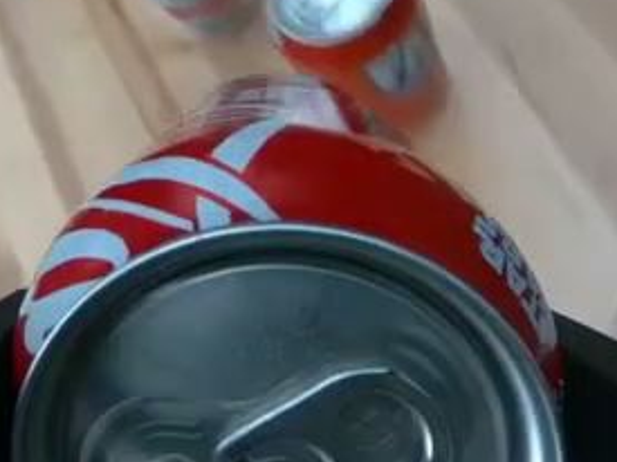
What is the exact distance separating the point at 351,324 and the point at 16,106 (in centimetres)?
47.3

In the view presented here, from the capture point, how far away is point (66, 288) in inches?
3.01

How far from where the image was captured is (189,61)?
17.85 inches

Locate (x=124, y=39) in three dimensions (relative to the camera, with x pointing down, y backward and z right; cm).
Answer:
(-12.9, -47.2, -12.4)

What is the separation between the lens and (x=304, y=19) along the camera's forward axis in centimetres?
29.9

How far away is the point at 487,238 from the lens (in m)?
0.084

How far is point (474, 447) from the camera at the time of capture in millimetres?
78

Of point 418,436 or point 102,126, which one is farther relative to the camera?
point 102,126

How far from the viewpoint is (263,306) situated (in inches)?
2.95

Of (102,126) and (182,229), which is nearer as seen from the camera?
(182,229)

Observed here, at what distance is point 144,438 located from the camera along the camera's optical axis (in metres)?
0.076

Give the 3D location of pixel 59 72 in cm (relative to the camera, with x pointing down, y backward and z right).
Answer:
(-11.0, -48.3, -17.4)

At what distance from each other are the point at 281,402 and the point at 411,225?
0.023m

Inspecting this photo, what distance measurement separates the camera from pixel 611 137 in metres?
0.372

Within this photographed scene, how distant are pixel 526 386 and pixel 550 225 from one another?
0.310 meters

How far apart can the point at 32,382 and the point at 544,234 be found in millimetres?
331

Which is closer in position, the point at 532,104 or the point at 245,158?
the point at 245,158

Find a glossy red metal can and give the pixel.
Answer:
[288, 346]
